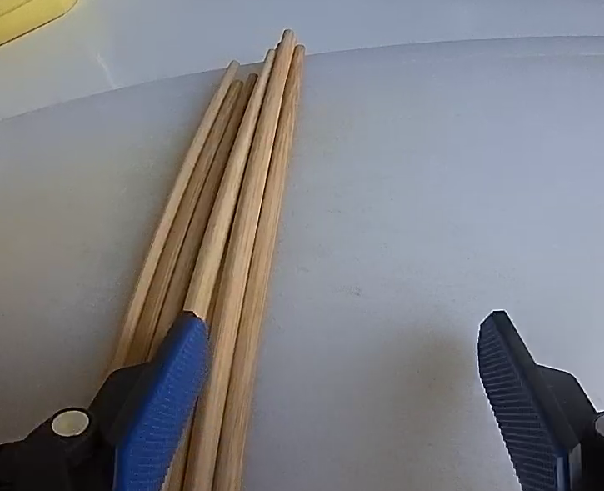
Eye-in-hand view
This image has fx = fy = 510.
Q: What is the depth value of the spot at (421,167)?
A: About 0.163 metres.
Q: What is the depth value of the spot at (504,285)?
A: About 0.134 metres.
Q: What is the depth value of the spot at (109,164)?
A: About 0.203 metres.
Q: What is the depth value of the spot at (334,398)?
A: About 0.129 metres.
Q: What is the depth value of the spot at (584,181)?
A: About 0.144 metres.
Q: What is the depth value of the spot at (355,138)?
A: About 0.176 metres.
